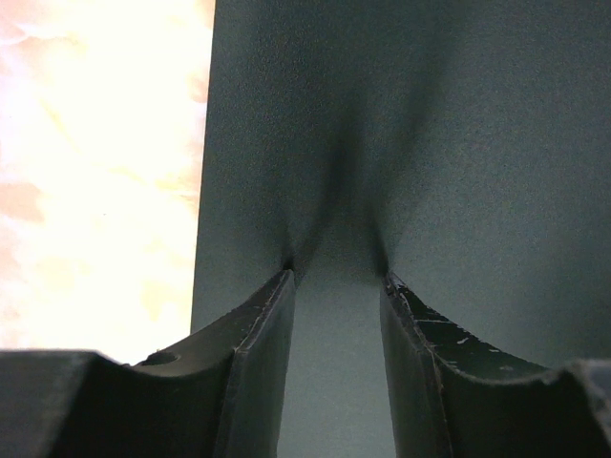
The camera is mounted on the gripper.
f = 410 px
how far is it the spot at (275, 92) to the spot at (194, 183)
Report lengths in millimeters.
approximately 41 millimeters
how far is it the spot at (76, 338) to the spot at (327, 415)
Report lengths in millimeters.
approximately 110 millimeters
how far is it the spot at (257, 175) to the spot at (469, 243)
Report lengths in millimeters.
approximately 78 millimeters
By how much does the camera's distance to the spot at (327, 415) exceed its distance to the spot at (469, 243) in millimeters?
approximately 42 millimeters
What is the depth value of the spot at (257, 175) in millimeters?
approximately 135 millimeters
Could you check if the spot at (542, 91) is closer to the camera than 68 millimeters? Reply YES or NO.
NO
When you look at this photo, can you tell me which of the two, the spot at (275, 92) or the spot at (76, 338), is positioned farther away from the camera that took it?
the spot at (76, 338)
